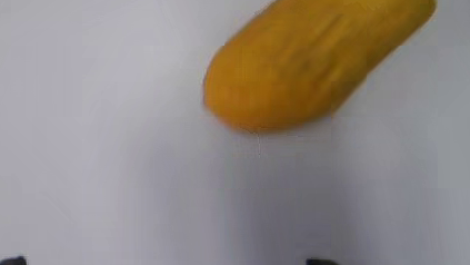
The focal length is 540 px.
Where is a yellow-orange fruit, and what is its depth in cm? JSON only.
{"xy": [319, 43], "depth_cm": 23.0}
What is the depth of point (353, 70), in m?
0.233
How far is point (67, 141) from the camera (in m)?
0.309
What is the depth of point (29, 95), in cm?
30.7
